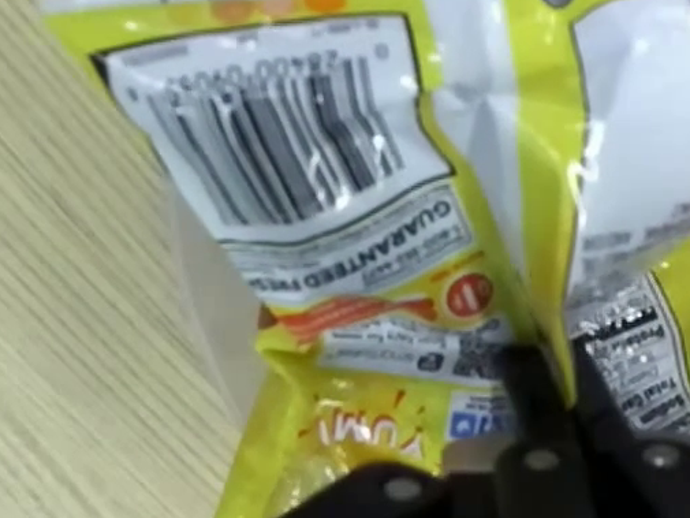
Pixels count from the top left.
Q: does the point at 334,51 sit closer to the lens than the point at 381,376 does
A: Yes.
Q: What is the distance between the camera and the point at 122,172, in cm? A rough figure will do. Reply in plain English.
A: 28 centimetres or so.
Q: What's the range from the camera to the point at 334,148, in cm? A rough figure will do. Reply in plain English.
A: Roughly 15 centimetres.
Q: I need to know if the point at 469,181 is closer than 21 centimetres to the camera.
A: Yes.
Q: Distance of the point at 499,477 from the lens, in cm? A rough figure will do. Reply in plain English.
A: Approximately 12 centimetres.
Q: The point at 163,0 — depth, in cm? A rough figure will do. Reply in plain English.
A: It's about 14 centimetres away.
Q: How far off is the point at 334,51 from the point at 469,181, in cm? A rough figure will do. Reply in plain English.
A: Roughly 3 centimetres.
